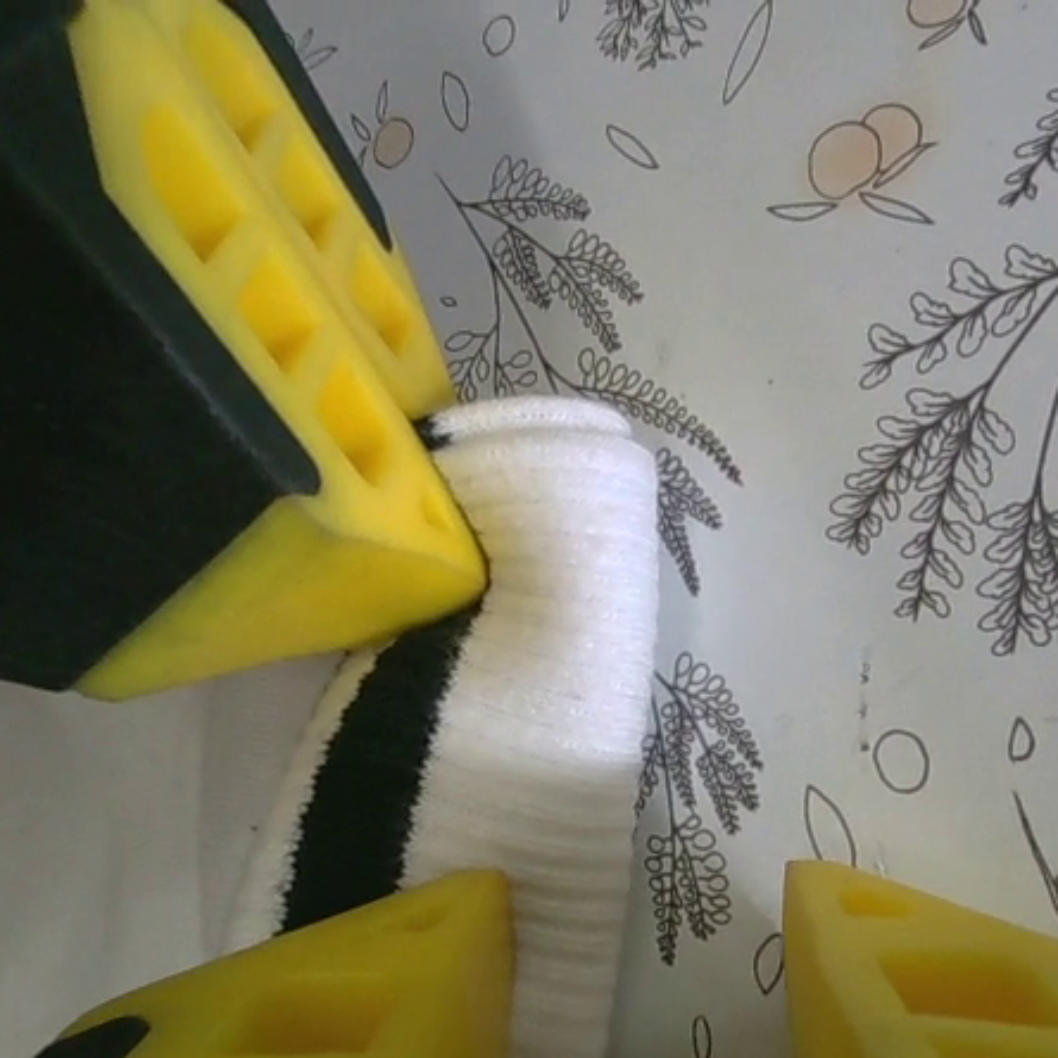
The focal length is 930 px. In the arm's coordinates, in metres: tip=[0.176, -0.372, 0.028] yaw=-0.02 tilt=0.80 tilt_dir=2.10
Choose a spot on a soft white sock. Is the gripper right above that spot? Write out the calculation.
Soft white sock: at (474, 742)
Where the gripper would land: (691, 895)
Gap right in the image ≈ -0.015 m
Gap up in the image ≈ 0.018 m
Image right, in the arm's axes = (cos(yaw), sin(yaw)) = (cos(-0.02), sin(-0.02)) = (1.000, -0.020)
Image up, in the arm's axes = (-sin(yaw), cos(yaw)) = (0.020, 1.000)
Move = gap right · image right + gap up · image up = -0.015 · (1.000, -0.020) + 0.018 · (0.020, 1.000) = (-0.015, 0.018) m
Goal = tip + move = (0.176, -0.372) + (-0.015, 0.018) = (0.161, -0.354) m
Length of the move = √((-0.015)² + 0.018²) = 0.023 m
Lined up (within 0.02 m)? 0.023 ≥ 0.02, so no
